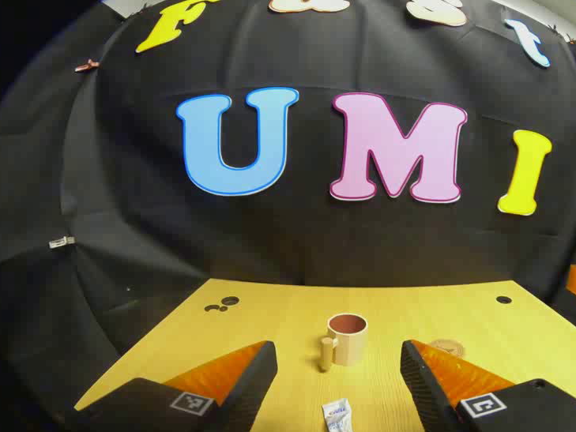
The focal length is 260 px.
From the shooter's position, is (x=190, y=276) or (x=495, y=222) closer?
(x=495, y=222)

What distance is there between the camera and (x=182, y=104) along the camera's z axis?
61.3 cm

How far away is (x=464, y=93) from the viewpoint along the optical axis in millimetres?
470

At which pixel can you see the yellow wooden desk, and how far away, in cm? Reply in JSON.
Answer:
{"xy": [532, 338], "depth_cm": 31.4}

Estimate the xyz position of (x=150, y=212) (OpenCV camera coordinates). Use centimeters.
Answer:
(-44.3, -2.2, 72.5)

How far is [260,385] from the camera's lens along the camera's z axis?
0.106 meters

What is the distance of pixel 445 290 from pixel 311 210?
493 mm

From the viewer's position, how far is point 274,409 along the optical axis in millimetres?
302

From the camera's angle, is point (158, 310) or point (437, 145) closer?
point (437, 145)

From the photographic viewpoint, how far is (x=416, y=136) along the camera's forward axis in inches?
20.96

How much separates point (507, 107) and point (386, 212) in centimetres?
51.6

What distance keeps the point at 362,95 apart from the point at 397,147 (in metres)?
0.173

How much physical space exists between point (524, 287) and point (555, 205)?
36.3 cm

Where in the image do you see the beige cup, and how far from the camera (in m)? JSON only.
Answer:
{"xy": [346, 339], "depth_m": 0.381}

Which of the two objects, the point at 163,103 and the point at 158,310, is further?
the point at 158,310

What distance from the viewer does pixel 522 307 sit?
443mm

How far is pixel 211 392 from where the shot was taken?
81 mm

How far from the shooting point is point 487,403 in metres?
0.043

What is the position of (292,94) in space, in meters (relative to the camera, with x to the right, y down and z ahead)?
(-0.004, -0.344, 0.567)
